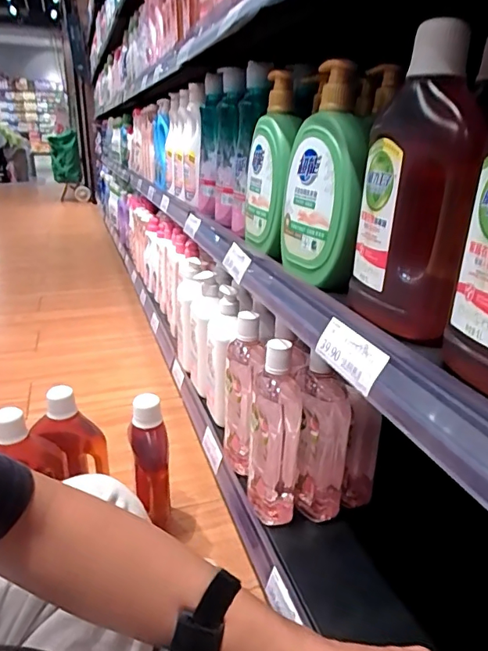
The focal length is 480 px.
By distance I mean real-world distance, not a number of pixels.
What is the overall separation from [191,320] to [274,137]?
0.476m

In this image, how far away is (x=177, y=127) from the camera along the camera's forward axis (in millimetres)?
1202

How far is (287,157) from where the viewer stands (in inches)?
24.25

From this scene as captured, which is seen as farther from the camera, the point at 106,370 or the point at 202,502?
the point at 106,370

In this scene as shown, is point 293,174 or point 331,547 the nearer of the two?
point 293,174

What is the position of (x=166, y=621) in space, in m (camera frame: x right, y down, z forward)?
(-0.058, 0.222, 0.359)

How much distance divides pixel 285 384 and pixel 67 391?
0.344 m

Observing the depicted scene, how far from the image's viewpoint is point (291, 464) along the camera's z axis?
2.278 ft

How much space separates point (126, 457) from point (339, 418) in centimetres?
54.4

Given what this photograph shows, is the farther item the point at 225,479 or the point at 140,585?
the point at 225,479

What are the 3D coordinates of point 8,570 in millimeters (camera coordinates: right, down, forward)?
(-179, 188, 365)

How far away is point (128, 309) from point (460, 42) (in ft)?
5.623

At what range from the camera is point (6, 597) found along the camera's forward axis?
45.4 cm

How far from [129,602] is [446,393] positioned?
0.929 ft

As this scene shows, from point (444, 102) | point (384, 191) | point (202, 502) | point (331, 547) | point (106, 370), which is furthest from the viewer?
point (106, 370)

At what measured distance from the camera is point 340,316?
0.491m

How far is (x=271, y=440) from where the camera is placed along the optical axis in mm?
674

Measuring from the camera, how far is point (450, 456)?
334mm

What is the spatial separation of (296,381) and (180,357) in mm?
516

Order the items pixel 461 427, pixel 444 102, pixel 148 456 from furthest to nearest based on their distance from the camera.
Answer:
pixel 148 456 → pixel 444 102 → pixel 461 427

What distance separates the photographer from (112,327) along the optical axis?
1756 mm

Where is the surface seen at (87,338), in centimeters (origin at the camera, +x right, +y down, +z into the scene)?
(-52.7, 4.3, 162.8)

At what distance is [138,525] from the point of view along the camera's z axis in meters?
0.385
